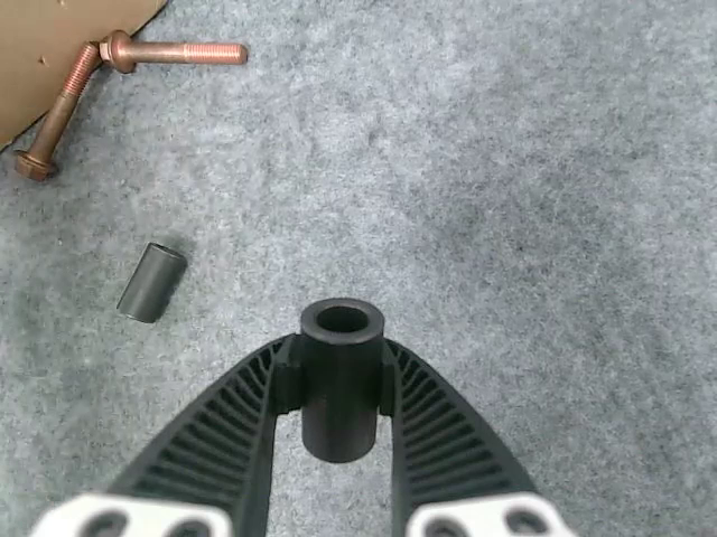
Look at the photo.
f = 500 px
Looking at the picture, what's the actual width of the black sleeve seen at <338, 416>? 2.0 centimeters
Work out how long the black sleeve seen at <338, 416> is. 4.3 centimeters
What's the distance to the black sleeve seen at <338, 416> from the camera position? 12.3 centimeters
